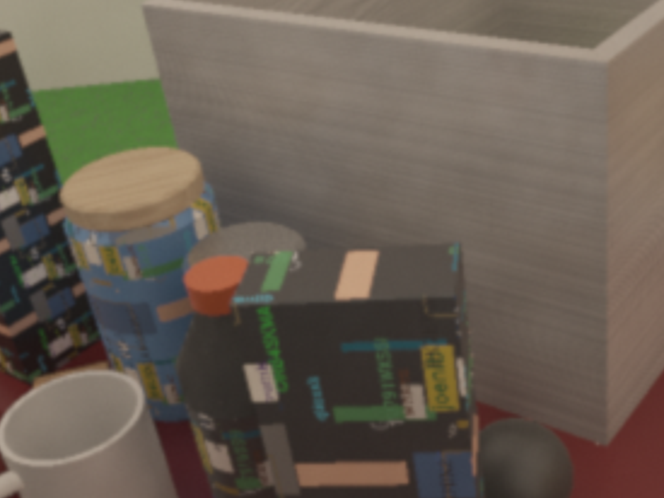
which is deeper the box at <370, 431> or pixel <32, 209>
Answer in a sentence.
=> It's pixel <32, 209>.
What's the distance to pixel <13, 139> from the camera position? Tell me briefly.
=> Estimated at 0.616 metres.
farther from camera: pixel <336, 419> or pixel <240, 487>? Answer in a sentence.
=> I'd go with pixel <240, 487>.
camera to pixel <73, 315> distance pls
Tell me briefly.
=> Somewhere near 0.678 metres.
depth from camera for pixel <501, 465>
Tell me briefly.
=> Maybe 0.458 metres.
Guess how far pixel <657, 189> is from the lens. Tell me briefly.
=> Roughly 0.503 metres from the viewpoint.
dist pixel <240, 487> to the box at <370, 431>? Tell me briefly.
=> 0.119 metres
